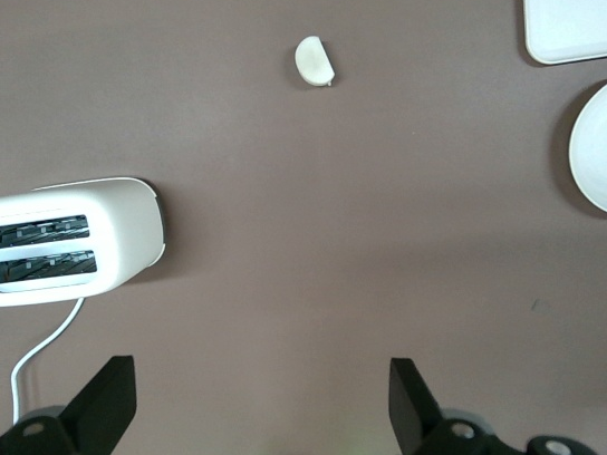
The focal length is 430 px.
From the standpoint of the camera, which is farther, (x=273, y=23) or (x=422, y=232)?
(x=422, y=232)

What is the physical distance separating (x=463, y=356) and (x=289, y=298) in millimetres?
281

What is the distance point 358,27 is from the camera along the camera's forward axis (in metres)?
0.590

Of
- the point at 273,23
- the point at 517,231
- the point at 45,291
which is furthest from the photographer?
the point at 517,231

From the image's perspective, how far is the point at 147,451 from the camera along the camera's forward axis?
70.3cm

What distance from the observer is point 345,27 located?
590 mm

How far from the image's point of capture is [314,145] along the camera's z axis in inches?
24.31

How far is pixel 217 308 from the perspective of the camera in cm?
66.0

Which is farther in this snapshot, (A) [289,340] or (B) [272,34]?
(A) [289,340]

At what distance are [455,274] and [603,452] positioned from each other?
37.5 cm

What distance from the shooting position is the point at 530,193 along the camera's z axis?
2.058 feet

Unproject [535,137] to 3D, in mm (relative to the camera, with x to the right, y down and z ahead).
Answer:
(326, -127, 614)

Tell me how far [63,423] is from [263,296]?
1.798ft

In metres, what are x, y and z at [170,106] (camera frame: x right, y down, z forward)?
(-0.191, -0.173, 0.609)

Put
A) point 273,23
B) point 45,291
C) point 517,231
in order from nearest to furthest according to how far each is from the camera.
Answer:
1. point 45,291
2. point 273,23
3. point 517,231

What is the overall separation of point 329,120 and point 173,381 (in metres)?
0.470

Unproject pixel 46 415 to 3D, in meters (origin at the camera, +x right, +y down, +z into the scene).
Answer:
(-0.067, 0.049, 0.110)

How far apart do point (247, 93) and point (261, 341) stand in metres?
0.372

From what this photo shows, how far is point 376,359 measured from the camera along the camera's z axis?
2.204 feet

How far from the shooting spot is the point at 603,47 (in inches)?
23.21

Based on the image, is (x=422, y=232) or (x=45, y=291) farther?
(x=422, y=232)

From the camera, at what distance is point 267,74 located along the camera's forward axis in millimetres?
601

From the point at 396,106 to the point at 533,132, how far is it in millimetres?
197
